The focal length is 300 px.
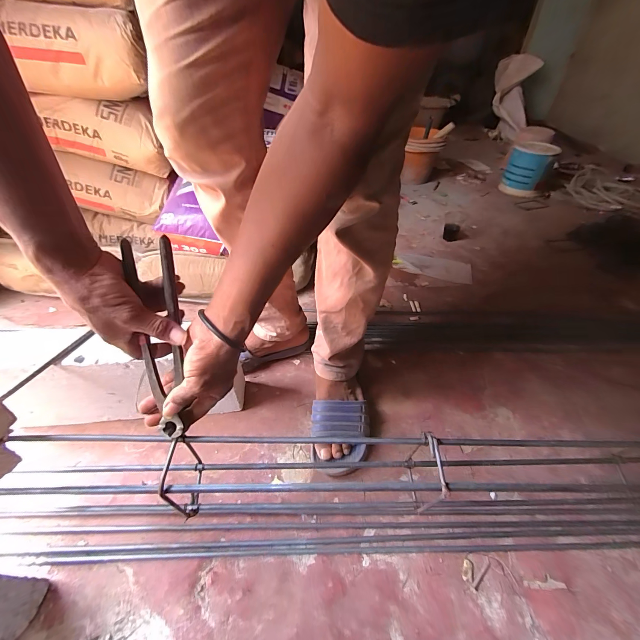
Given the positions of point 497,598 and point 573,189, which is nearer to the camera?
point 497,598

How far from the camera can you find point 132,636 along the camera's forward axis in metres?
0.399

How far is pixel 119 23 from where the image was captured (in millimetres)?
672

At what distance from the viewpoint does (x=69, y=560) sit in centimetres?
44.9

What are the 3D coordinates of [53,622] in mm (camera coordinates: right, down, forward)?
(-364, 413, 410)

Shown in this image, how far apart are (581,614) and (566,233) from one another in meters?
1.323

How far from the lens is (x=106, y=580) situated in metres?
0.440

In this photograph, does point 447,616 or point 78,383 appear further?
point 78,383

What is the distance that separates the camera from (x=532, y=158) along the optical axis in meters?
1.433

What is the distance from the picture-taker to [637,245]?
1.079 meters

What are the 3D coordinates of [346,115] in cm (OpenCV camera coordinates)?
(2.1, -16.1, 23.6)

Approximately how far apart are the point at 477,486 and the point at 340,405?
10.86 inches

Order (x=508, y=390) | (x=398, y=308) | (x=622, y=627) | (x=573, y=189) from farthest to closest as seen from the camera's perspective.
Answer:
(x=573, y=189)
(x=398, y=308)
(x=508, y=390)
(x=622, y=627)

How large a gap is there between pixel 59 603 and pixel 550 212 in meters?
1.989

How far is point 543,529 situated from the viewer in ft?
1.595

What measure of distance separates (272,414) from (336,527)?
230 mm

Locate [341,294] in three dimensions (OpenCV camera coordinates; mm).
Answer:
(33, -39, 456)

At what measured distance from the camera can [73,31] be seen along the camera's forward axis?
64.6cm

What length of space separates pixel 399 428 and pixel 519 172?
1495 mm

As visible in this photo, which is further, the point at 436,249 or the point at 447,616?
the point at 436,249

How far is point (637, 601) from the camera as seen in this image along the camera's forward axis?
1.409ft

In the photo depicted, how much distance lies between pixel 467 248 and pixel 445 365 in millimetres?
582

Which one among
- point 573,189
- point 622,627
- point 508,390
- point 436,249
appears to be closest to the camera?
point 622,627
